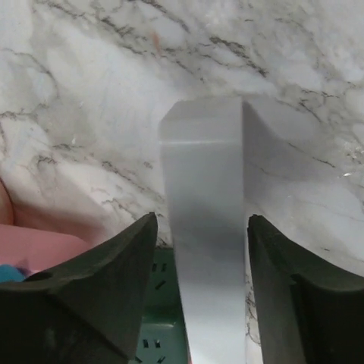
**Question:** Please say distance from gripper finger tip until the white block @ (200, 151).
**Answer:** 0.05 meters

